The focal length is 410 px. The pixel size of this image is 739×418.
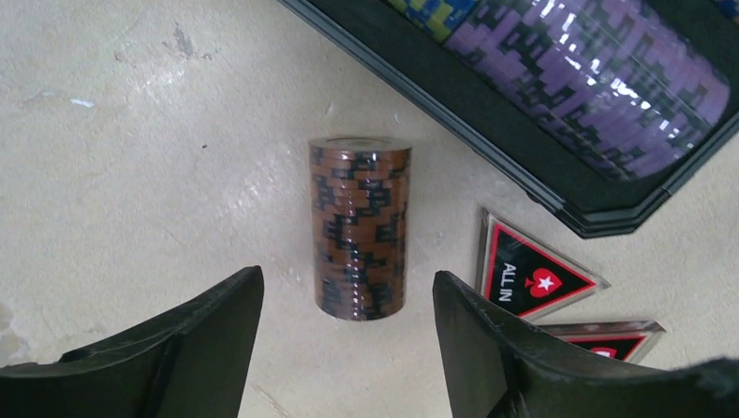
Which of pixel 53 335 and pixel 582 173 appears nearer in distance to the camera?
pixel 582 173

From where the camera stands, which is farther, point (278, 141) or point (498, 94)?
point (278, 141)

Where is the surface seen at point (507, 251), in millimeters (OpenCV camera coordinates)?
(63, 19, 184)

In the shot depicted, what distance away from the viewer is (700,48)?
0.11 meters

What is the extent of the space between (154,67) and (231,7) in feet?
0.14

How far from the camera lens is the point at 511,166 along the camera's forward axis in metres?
0.12

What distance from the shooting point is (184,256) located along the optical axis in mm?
195

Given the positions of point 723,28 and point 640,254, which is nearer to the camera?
point 723,28

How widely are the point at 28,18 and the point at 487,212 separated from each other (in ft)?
0.68

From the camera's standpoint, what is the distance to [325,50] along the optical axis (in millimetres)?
163

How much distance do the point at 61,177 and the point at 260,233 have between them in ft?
0.31

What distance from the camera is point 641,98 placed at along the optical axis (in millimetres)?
102

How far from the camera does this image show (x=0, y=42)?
0.538 ft

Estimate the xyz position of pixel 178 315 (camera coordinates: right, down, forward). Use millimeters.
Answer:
(-46, 26, 97)

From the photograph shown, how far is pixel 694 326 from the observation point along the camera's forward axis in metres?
0.20

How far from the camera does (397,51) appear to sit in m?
0.11

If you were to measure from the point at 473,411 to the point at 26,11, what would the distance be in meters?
0.22

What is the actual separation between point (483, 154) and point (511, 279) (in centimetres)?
8.8

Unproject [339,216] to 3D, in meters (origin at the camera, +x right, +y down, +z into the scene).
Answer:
(-0.011, 0.003, 0.146)

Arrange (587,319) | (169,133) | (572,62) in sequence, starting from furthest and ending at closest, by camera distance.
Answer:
(587,319) > (169,133) > (572,62)

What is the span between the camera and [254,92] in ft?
0.55

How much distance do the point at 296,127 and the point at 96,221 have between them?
0.11m

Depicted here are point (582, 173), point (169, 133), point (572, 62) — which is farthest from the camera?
point (169, 133)
